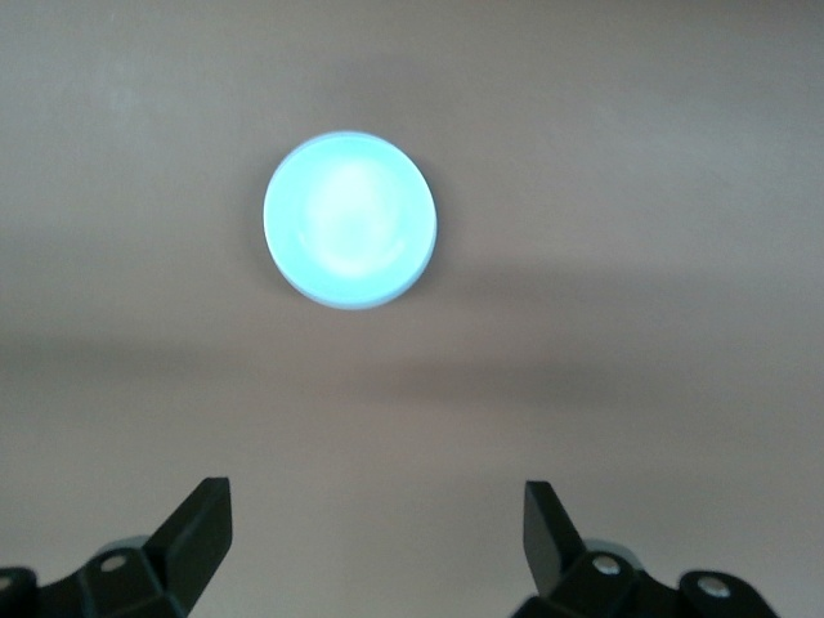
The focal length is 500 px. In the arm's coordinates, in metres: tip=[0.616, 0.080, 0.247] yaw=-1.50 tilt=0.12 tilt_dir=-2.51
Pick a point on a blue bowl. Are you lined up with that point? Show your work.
Blue bowl: at (349, 222)
Going straight down, the gripper lands at: (378, 316)
Offset right in the image ≈ -0.020 m
Offset up in the image ≈ 0.078 m
Image right, in the arm's axes = (cos(yaw), sin(yaw)) = (cos(-1.50), sin(-1.50)) = (0.071, -0.997)
Image up, in the arm's axes = (-sin(yaw), cos(yaw)) = (0.997, 0.071)
Move = offset right · image right + offset up · image up = -0.020 · (0.071, -0.997) + 0.078 · (0.997, 0.071) = (0.076, 0.025) m
Goal = tip + move = (0.616, 0.080) + (0.076, 0.025) = (0.692, 0.105) m
Length of the move = √(0.076² + 0.025²) = 0.080 m
Lined up (within 0.02 m)? 0.080 ≥ 0.02, so no
